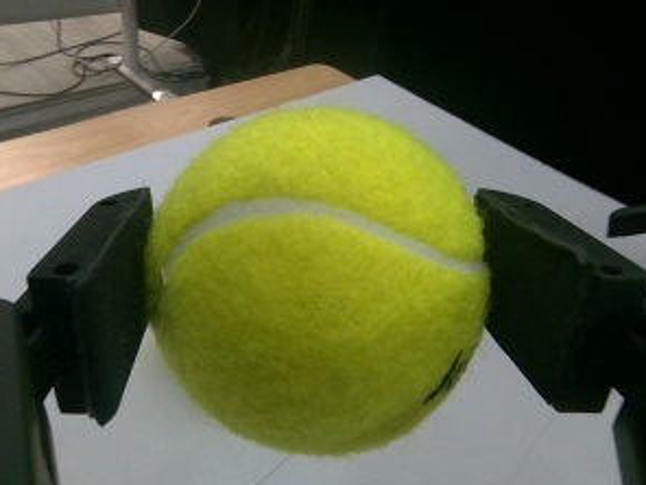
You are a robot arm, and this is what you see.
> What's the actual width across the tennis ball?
Around 2.6 inches
